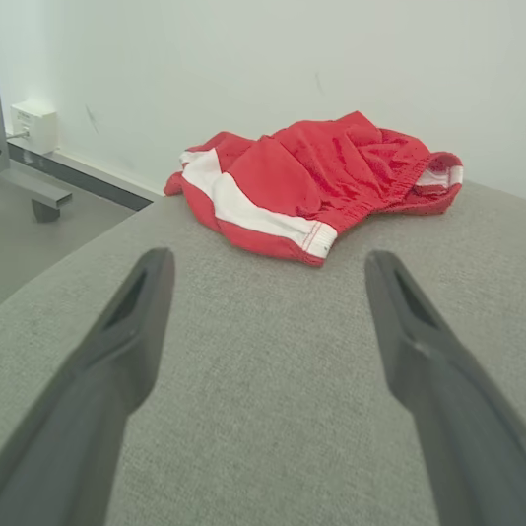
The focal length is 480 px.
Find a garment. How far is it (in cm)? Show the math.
Position in the image: (313, 180)
Endpoints: (191, 211), (463, 169)
Size in pixels = sqrt((463 - 191)^2 + (211 - 169)^2) = 275 px
Real size ≈ 24.2 cm
Depth = focal length * real size / size in pixels = 480 * 24.2 / 275 = 42.2 cm
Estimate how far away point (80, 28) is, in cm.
87.4
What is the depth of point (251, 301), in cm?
30.9
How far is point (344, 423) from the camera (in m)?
0.246
